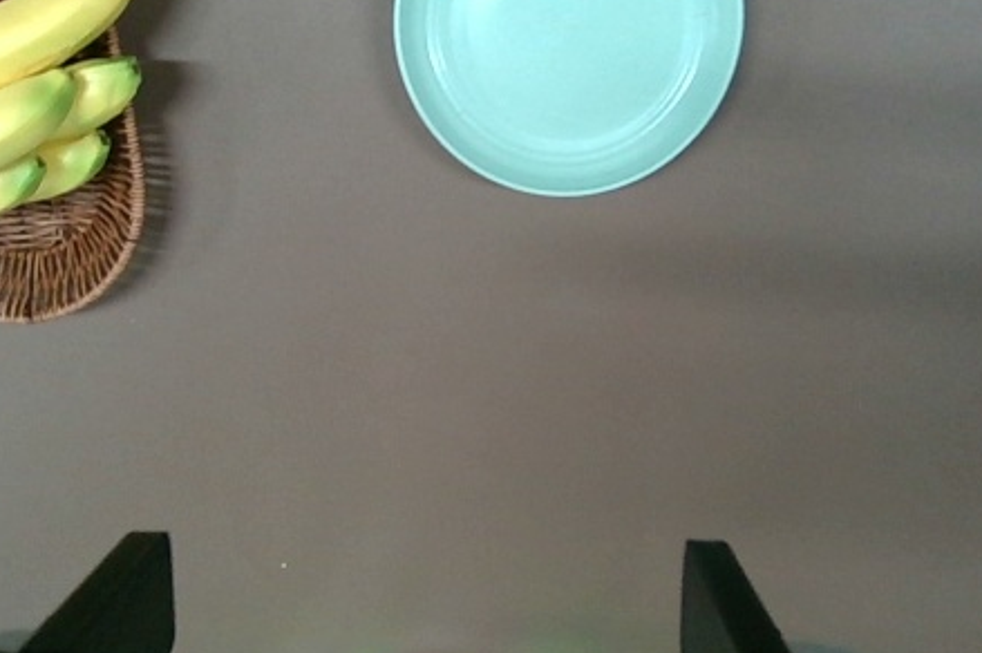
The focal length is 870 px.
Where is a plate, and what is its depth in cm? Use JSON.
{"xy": [569, 19], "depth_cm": 51.4}
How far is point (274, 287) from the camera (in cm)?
58.3
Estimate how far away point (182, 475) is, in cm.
63.5
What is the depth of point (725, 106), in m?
0.528
